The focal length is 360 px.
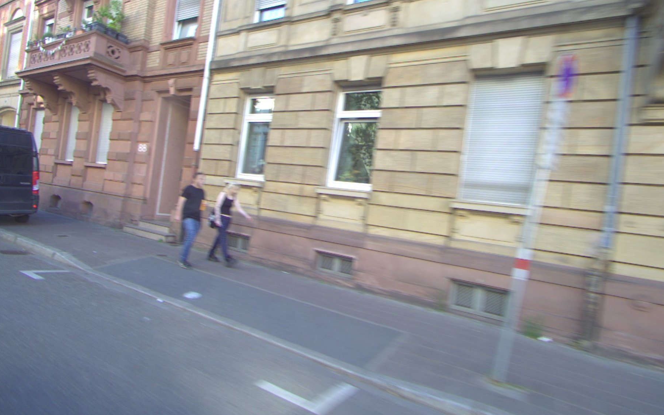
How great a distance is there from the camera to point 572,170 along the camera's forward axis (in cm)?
526

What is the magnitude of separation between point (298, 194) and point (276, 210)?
0.68 m

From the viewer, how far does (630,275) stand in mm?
4752

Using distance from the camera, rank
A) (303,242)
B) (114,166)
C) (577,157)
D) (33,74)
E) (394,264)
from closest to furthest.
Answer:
(577,157), (394,264), (303,242), (114,166), (33,74)

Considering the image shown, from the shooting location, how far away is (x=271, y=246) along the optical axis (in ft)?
26.0

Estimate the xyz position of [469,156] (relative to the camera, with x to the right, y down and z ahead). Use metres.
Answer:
(2.37, -0.85, 6.31)

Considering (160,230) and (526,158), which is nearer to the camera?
(526,158)

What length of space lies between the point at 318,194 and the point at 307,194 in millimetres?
260

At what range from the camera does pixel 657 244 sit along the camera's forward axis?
4.65m

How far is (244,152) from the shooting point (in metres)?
9.10

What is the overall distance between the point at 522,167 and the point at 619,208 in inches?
55.9

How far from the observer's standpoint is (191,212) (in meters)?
6.98

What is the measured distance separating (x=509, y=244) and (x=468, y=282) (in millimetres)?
837

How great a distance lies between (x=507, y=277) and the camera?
5549mm

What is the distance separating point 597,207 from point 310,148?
5037mm

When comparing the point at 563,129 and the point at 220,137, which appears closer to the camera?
the point at 563,129

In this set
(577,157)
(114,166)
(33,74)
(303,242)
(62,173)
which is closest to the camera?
(577,157)

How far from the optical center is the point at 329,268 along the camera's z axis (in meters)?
7.38

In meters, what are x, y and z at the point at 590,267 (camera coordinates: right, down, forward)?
(3.61, 0.80, 5.09)

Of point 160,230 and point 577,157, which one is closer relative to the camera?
point 577,157

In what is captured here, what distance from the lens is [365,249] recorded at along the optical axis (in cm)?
678

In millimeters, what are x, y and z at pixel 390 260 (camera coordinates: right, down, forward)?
(1057, 919, 6500)

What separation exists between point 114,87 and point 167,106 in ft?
5.64
